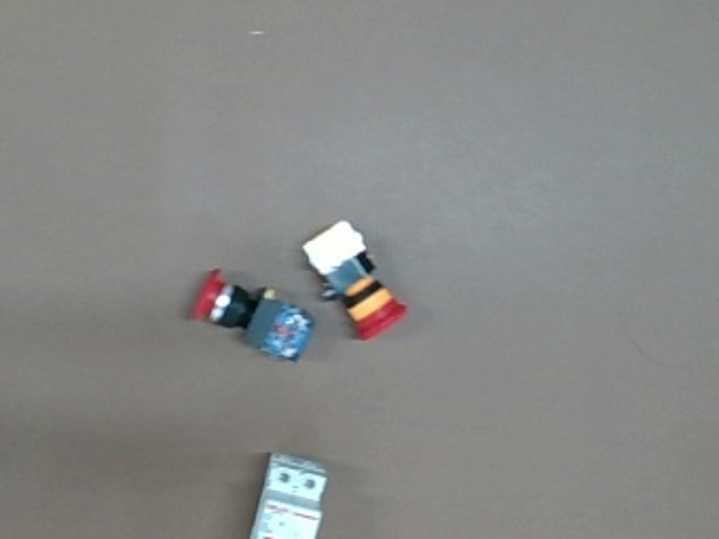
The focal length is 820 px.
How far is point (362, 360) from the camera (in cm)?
57.4
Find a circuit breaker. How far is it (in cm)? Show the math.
Location: (290, 521)
Edges: (257, 512), (318, 528)
Span in the image = √((318 - 257)² + (528 - 512)²) = 63 px
Real span ≈ 4.0 cm
Depth = focal length × real span / span in the image = 820 × 4.0 / 63 = 52.1 cm
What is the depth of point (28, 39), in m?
0.557
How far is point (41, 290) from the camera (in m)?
0.571
